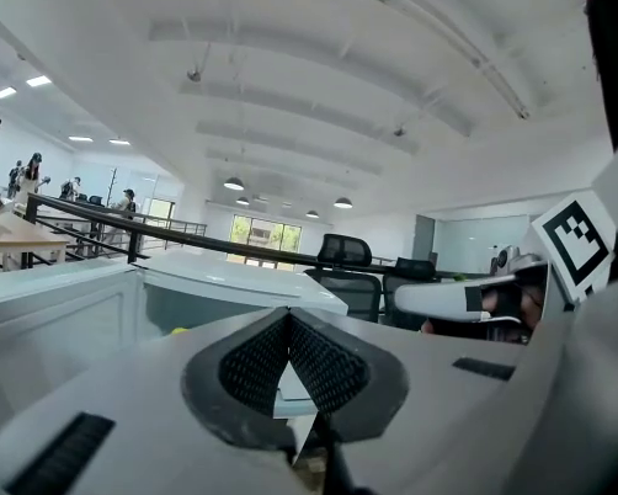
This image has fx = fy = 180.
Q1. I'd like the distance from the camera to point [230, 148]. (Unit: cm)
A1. 426.3 cm

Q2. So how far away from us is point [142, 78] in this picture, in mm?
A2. 1458 mm

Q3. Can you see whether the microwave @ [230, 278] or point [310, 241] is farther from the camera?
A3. Point [310, 241]

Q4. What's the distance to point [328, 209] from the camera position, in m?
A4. 6.067 m

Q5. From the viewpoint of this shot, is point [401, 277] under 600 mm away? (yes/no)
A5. No

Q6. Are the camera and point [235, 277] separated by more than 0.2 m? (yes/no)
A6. Yes

